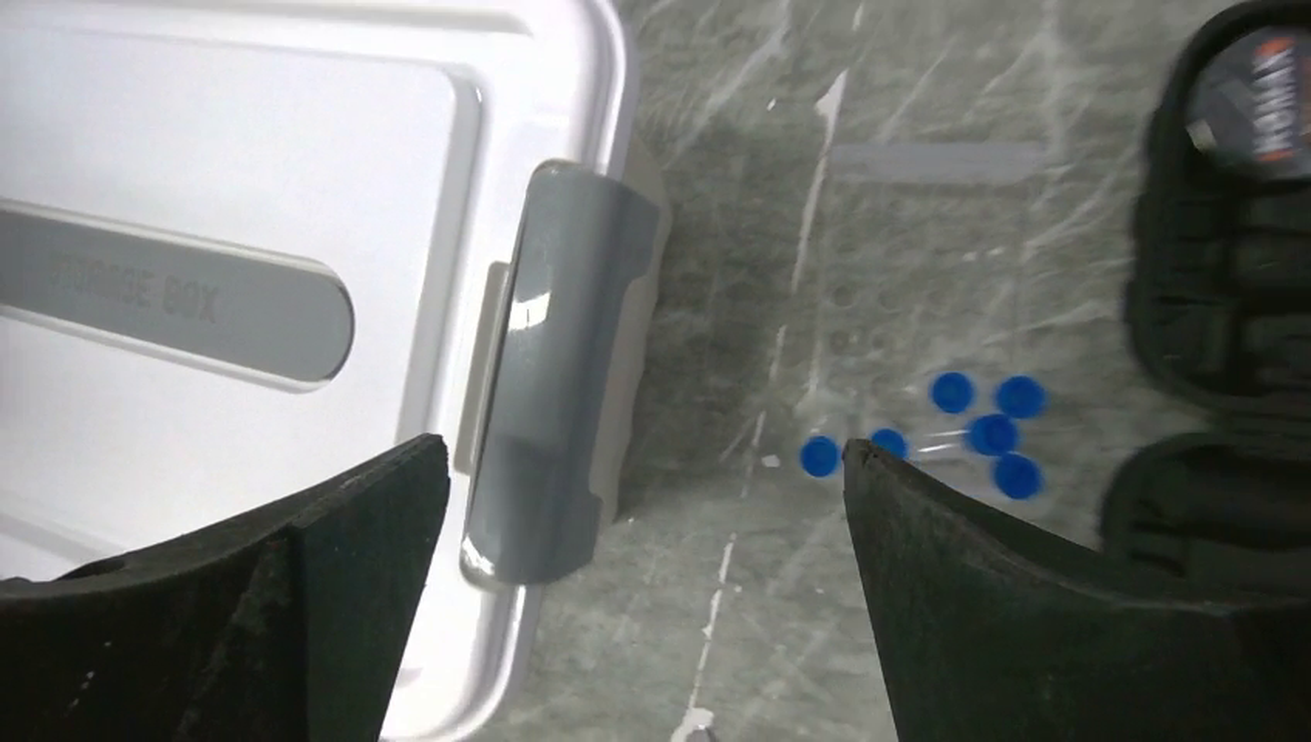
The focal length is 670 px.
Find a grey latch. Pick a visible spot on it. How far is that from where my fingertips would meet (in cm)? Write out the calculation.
Where the fingertips would meet: pixel (641, 452), depth ≈ 14.9 cm
Grey latch: pixel (589, 220), depth ≈ 16.1 cm
Forward = object depth - fingertip depth = 16.1 - 14.9 = 1.2 cm
Right of the fingertips ≈ -1.3 cm
Down from the fingertips ≈ -5.4 cm
Total distance = sqrt(forward^2 + right^2 + down^2) = sqrt(1.2^2 + (-1.3)^2 + (-5.4)^2) = 5.7 cm
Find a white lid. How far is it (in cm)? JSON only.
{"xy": [316, 139], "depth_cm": 18.6}
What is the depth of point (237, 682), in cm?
7.7
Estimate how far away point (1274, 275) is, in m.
0.23
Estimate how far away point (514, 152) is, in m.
0.17
